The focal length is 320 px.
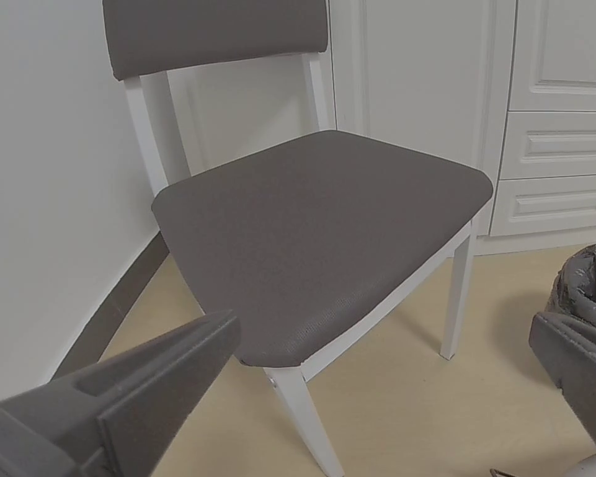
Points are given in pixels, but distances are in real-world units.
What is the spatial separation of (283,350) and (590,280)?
0.565 metres

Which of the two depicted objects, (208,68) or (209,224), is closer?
(209,224)

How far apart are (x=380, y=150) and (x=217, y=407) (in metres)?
0.600

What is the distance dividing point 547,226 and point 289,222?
79.3cm

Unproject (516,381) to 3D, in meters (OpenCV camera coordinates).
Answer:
(0.416, 0.318, 0.548)

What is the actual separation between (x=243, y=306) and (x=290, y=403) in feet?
0.348

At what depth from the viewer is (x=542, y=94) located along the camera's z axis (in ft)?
1.728

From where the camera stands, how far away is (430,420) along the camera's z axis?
550mm

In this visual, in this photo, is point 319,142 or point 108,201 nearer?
point 319,142

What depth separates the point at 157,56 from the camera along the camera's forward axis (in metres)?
0.404

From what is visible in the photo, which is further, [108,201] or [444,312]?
[108,201]

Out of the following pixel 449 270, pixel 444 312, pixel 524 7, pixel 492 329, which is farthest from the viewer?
pixel 449 270

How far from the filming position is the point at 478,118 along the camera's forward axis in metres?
0.600

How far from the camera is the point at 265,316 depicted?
0.268m

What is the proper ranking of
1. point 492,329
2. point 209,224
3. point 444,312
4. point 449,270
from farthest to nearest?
1. point 449,270
2. point 444,312
3. point 492,329
4. point 209,224

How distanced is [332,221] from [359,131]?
40.3cm

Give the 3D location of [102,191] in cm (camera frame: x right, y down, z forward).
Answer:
(-52.4, -9.8, 82.1)

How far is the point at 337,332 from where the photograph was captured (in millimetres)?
261

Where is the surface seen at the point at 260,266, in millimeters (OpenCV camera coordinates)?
(-35, 27, 317)

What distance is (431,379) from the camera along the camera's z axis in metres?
0.613

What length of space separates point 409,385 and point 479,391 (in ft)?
0.461

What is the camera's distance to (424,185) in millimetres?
389

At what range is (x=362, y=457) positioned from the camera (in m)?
0.532
